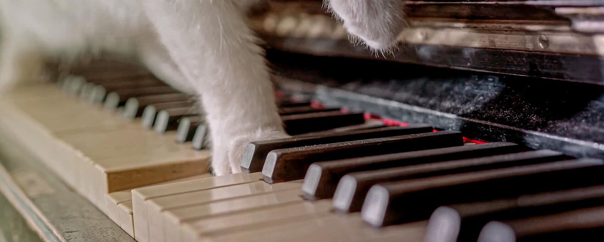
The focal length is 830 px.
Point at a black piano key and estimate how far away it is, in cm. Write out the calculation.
Location: (368, 178)
Edge pixels: (304, 180), (567, 157)
Size in pixels = √((567 - 304)² + (180 - 157)²) = 264 px
True size ≈ 8.0 cm
Distance = focal length × true size / size in pixels = 830 × 8.0 / 264 = 25.2 cm
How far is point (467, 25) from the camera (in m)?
0.293
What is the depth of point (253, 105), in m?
0.329
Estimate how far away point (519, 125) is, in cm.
28.2
